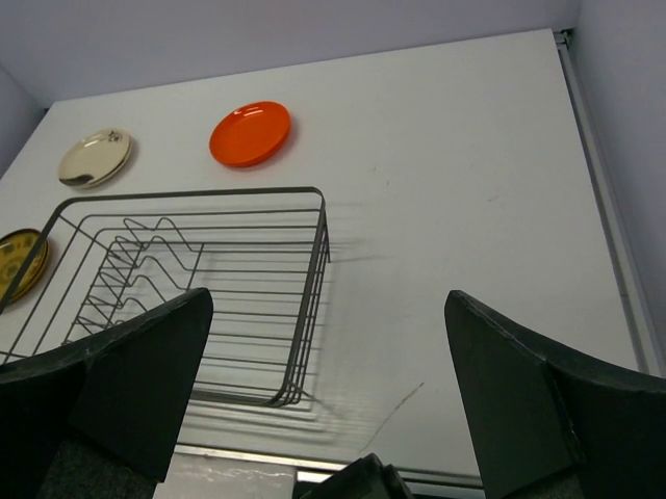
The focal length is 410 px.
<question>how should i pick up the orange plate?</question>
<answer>grip it gently by the rim and keep it level as you lift.</answer>
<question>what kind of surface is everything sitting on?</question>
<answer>a plain white tabletop</answer>
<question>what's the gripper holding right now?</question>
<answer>nothing, it's empty</answer>
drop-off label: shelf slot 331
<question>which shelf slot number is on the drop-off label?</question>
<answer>slot 331</answer>
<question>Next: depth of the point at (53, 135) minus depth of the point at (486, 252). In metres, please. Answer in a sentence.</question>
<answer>The depth gap between the point at (486, 252) and the farther point at (53, 135) is 0.382 meters.</answer>
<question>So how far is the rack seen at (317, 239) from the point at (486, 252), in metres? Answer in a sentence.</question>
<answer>The distance separating the rack seen at (317, 239) and the point at (486, 252) is roughly 0.210 meters.</answer>
